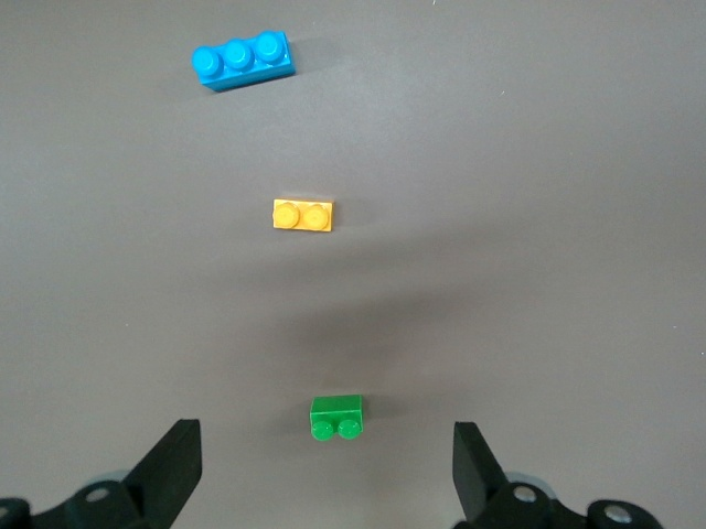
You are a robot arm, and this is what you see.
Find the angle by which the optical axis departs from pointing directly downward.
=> Approx. 13°.
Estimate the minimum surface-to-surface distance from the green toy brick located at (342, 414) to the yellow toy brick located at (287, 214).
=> Approx. 21.6cm.
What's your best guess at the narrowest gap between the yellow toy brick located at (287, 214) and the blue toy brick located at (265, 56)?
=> Approx. 12.1cm.
